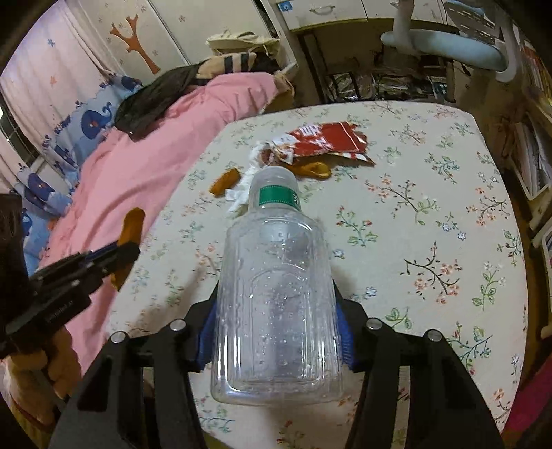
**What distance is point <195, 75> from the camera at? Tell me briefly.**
Maybe 59 cm.

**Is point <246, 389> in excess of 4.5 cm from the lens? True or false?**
True

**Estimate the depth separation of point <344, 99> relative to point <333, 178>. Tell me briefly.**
by 92 cm

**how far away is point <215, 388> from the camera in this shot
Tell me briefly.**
Roughly 7 cm from the viewpoint.

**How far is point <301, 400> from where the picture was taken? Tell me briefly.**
Looks like 6 cm.

